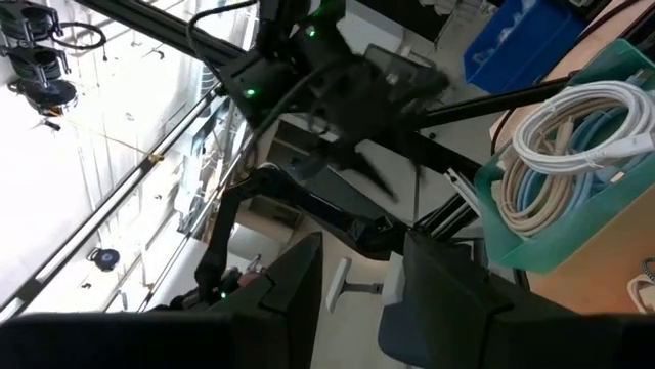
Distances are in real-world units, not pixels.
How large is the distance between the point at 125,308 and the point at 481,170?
4.374 m

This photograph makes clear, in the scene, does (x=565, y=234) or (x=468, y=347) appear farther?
(x=565, y=234)

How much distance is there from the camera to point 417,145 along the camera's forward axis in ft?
1.789

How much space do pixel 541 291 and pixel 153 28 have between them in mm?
642

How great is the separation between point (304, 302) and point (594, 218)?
0.398m

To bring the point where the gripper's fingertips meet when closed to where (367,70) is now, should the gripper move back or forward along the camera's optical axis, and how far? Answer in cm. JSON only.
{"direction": "forward", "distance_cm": 21.5}

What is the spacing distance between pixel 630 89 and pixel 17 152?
9.454 ft

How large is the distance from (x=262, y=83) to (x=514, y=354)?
325 millimetres

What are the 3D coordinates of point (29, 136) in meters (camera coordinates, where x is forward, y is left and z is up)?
(2.110, 1.938, 0.327)

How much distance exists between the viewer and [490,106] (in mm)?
519

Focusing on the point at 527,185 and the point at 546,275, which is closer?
the point at 546,275

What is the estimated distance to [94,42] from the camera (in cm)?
222.2

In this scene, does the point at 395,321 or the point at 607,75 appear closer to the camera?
the point at 607,75

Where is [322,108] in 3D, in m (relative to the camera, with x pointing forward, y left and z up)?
(0.340, 0.006, 0.081)

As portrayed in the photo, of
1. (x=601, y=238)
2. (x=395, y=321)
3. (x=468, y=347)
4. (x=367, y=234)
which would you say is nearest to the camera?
(x=468, y=347)

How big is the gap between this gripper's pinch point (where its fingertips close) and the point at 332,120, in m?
0.249

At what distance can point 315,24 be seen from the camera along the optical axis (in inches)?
12.78

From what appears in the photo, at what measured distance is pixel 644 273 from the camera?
1.023ft

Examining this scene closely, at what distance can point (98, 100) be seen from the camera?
2.498 m

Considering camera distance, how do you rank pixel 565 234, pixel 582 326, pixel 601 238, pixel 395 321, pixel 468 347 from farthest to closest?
pixel 395 321 > pixel 565 234 > pixel 601 238 > pixel 468 347 > pixel 582 326

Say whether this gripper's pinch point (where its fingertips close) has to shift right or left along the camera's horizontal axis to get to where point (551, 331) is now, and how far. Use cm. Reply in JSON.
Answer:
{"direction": "right", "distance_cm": 2.0}

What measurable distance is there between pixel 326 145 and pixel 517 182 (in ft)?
1.024

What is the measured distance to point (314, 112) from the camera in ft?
1.134

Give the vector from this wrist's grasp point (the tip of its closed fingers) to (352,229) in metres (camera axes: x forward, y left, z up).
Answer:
(0.601, -0.041, -0.071)

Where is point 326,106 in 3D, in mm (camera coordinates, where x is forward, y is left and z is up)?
(338, 2, 83)

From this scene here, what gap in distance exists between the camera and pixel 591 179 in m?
0.372

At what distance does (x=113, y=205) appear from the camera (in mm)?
2340
